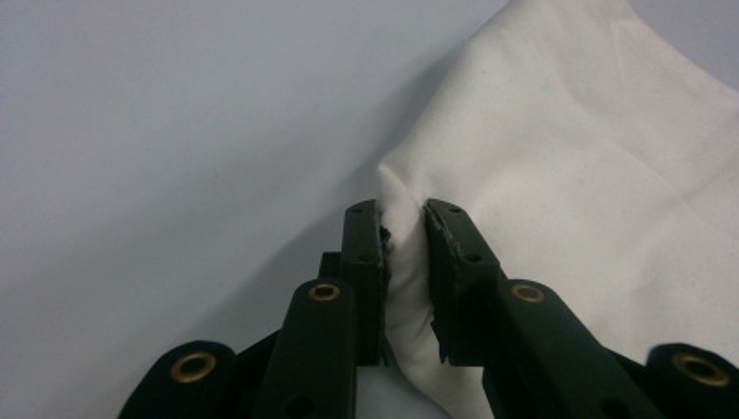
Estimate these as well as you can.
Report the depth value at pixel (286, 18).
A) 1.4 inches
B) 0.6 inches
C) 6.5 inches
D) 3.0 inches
C)
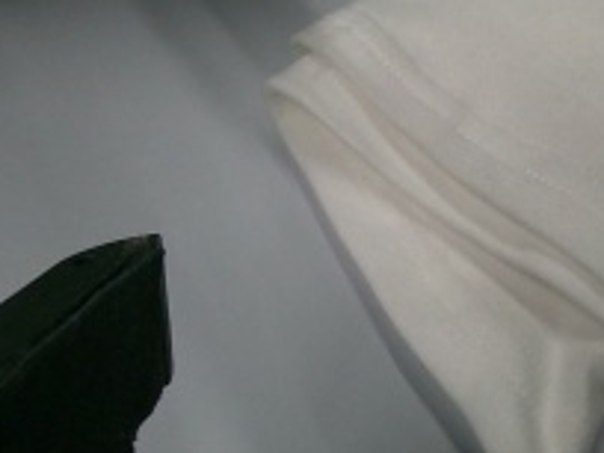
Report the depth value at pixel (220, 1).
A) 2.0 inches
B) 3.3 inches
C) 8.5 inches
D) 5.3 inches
C)
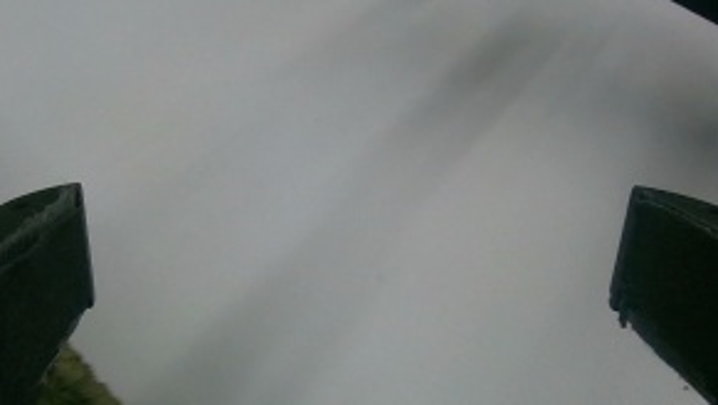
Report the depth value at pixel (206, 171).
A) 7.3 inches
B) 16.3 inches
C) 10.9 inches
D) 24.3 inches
C)
